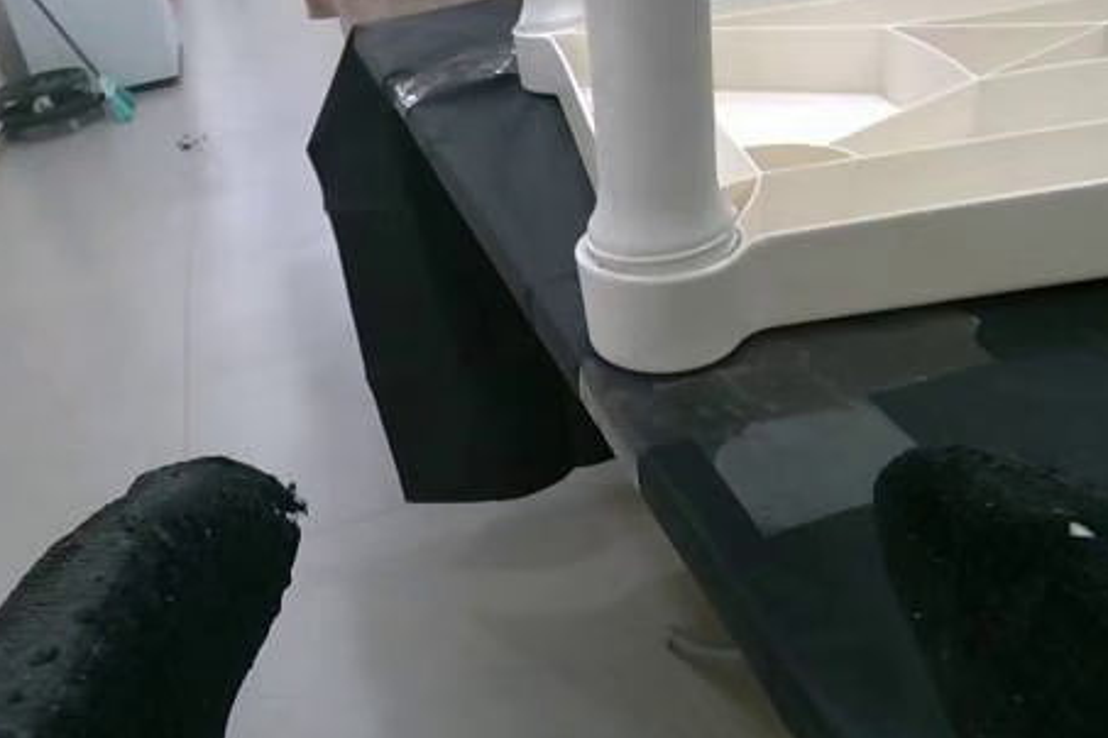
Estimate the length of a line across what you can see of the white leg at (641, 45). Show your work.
True size ≈ 3.0 cm
Endpoints: (590, 47), (710, 44)
Size in the image = √((710 − 590)² + (47 − 44)²) = 120 px
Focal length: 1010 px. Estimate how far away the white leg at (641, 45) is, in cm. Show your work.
Distance from the camera = focal length × true size / size in the image = 1010 × 3.0 / 120 = 25.2 cm
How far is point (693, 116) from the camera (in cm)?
26.0
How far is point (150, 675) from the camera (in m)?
0.07
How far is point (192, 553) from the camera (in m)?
0.08
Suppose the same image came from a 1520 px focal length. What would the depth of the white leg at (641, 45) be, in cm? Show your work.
Distance from the camera = focal length × true size / size in the image = 1520 × 3.0 / 120 = 38.0 cm
